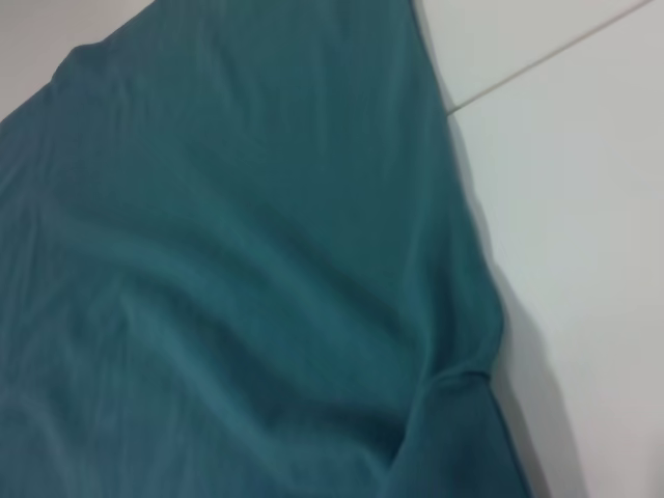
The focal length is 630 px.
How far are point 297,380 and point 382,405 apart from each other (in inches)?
1.92

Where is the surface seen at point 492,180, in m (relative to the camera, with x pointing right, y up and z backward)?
(0.069, 0.032, -0.283)

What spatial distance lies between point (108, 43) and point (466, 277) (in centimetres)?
44.9

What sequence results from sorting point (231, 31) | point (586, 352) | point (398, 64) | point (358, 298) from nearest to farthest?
point (586, 352), point (358, 298), point (398, 64), point (231, 31)

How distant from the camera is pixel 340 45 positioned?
382 mm

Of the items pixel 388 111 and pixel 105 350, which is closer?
pixel 388 111

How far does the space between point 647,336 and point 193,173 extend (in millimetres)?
292

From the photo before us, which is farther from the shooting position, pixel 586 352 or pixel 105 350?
pixel 105 350

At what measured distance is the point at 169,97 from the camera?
1.550 feet

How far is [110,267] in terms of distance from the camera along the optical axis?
1.389 ft

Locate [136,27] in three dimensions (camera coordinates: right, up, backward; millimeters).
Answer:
(-176, 196, -554)

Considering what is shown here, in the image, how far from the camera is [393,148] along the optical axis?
0.322m

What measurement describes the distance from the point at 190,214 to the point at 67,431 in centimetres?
14.8

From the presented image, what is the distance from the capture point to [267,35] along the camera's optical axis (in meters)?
0.433

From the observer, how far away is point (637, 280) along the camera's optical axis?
0.231 meters

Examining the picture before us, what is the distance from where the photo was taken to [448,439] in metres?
0.226

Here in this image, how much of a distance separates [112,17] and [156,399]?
1.335 feet

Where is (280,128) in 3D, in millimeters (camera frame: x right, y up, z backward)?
(-35, 75, -383)

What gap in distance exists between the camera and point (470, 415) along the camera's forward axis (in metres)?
0.231

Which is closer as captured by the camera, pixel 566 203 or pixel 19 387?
pixel 566 203

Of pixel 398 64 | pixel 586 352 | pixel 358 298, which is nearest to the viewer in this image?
pixel 586 352

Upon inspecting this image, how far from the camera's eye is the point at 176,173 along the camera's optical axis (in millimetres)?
424

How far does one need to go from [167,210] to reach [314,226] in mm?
130
